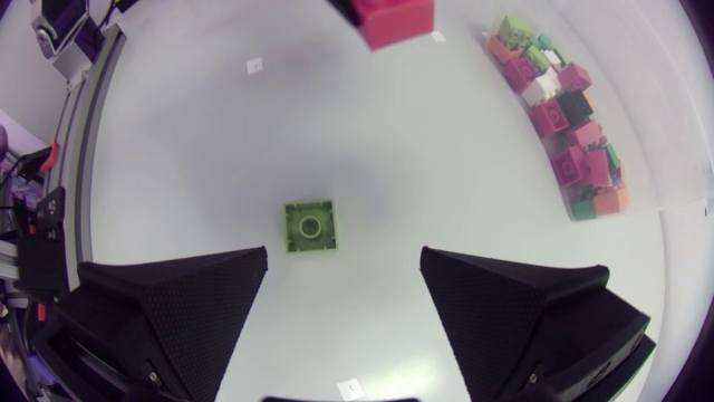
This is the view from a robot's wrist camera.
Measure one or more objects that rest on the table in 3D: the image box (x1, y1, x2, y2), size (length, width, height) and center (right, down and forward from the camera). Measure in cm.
- green toy block: [283, 200, 337, 252], [3.2, 3.1, 2.2], [-3.0, 1.7, 16.1] cm

